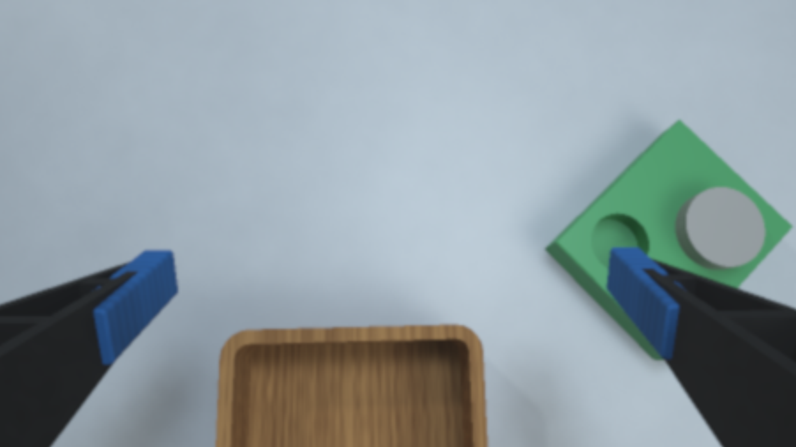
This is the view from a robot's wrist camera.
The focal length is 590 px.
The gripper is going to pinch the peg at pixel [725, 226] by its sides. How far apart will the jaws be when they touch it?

Approximately 3.0cm.

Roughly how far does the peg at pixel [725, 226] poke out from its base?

Approximately 0.8cm.

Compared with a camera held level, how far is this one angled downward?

Approximately 78 degrees.

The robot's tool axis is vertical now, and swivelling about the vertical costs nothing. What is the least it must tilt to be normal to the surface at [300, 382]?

Approximately 0 degrees.

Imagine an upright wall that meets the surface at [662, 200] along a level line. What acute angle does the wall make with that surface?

Approximately 90 degrees.

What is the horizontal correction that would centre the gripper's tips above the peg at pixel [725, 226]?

Approximately 12.5cm.

